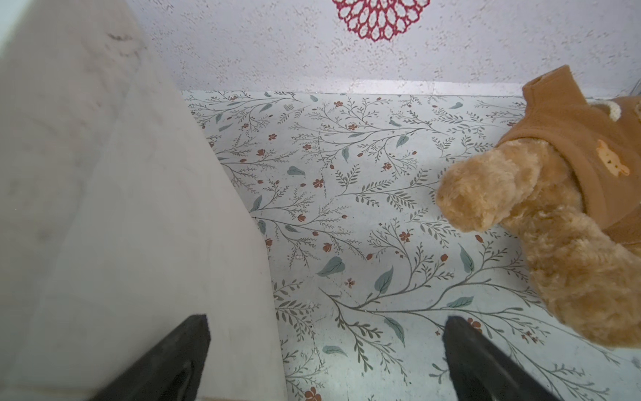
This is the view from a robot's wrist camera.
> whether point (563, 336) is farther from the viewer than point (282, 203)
No.
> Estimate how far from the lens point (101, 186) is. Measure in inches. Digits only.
3.1
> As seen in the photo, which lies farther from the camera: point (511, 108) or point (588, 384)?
point (511, 108)
